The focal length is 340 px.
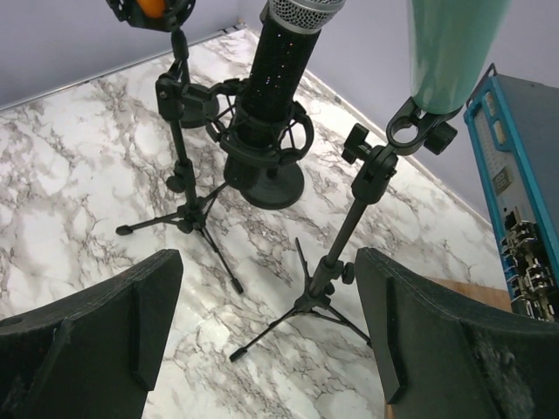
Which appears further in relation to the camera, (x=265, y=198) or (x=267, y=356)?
(x=265, y=198)

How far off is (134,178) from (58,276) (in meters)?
0.180

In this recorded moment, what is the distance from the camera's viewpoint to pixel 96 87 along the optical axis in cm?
64.9

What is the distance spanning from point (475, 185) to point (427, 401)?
1.912 feet

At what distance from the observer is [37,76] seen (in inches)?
25.42

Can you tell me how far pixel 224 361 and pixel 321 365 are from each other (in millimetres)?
121

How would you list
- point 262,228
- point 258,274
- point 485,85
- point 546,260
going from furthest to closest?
point 262,228
point 258,274
point 485,85
point 546,260

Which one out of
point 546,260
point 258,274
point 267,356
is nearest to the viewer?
point 546,260

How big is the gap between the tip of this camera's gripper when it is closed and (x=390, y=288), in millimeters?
61

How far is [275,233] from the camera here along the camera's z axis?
1.709 feet

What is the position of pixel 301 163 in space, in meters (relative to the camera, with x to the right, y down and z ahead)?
(0.035, -0.083, 0.600)

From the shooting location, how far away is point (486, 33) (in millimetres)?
130

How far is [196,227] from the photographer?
0.471 m

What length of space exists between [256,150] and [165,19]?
0.833ft

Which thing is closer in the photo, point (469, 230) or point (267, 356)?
point (267, 356)

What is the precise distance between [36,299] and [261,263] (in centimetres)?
29.5

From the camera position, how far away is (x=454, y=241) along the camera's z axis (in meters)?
0.546

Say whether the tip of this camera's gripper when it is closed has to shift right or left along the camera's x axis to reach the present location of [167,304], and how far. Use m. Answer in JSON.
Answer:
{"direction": "left", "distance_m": 0.037}

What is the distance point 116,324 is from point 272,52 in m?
0.207

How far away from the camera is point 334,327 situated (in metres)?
0.454

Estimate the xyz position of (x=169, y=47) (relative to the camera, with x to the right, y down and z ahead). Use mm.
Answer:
(-257, -377, 782)

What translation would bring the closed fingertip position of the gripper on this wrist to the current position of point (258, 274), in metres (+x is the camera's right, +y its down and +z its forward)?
(-0.027, 0.069, 0.334)

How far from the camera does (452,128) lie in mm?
194

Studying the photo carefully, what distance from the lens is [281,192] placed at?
545 millimetres

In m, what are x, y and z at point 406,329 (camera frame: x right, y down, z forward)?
(0.033, 0.031, 0.090)

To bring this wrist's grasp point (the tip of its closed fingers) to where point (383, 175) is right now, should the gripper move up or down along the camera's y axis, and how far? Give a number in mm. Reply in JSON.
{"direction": "up", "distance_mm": 41}

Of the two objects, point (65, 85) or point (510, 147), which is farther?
point (65, 85)
